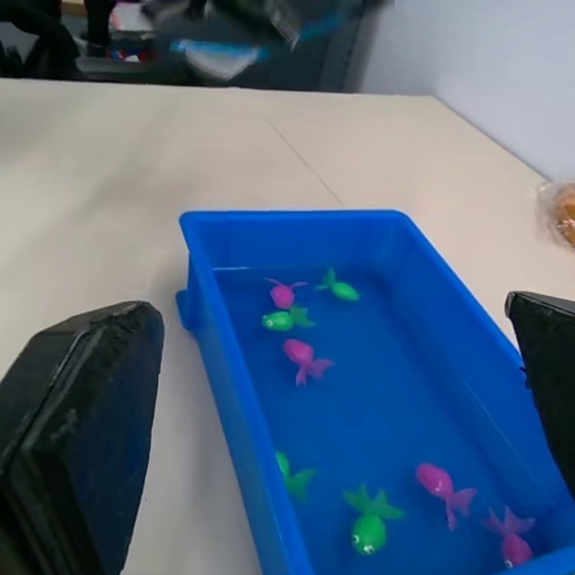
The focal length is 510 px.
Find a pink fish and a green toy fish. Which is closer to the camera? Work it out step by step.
Pink fish: at (434, 479), depth ≈ 30.0 cm
Green toy fish: at (367, 528), depth ≈ 26.8 cm
Depths: 26.8 < 30.0
Closer to the camera: green toy fish
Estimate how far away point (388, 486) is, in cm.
29.5
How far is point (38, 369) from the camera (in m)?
0.067
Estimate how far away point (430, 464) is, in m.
0.312
